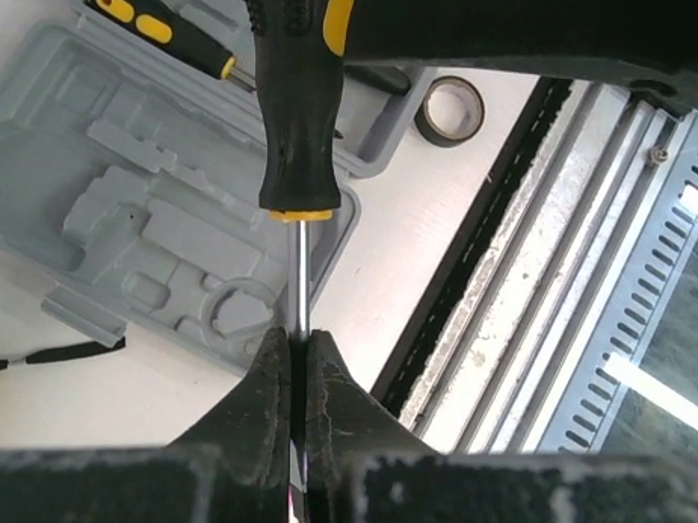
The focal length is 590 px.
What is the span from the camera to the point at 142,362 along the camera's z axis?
316mm

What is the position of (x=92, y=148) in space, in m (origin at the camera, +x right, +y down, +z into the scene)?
(-0.140, -0.062, 0.312)

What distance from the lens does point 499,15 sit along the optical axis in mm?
129

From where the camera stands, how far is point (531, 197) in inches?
15.25

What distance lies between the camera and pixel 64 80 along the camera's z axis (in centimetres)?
31.1

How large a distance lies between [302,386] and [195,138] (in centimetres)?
24.5

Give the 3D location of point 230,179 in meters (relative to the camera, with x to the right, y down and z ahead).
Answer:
(-0.067, -0.046, 0.329)

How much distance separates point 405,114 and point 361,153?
3.4 centimetres

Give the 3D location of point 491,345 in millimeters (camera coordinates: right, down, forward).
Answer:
(88, 52, 370)

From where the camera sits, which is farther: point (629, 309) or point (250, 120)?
point (629, 309)

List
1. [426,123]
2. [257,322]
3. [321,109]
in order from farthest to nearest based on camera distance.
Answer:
[426,123]
[257,322]
[321,109]

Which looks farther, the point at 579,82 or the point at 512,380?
the point at 579,82

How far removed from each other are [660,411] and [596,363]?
2.27 inches

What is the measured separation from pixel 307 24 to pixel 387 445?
8.0cm

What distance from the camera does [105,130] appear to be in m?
0.31

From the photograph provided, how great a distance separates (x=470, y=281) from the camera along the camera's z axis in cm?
37.0

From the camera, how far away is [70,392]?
0.30 meters

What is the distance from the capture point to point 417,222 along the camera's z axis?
365mm

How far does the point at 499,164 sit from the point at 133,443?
0.911ft

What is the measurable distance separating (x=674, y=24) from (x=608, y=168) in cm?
31.1

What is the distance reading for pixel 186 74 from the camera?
314 millimetres

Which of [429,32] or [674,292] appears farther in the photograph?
[674,292]

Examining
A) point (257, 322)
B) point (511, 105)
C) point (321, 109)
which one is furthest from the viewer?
point (511, 105)
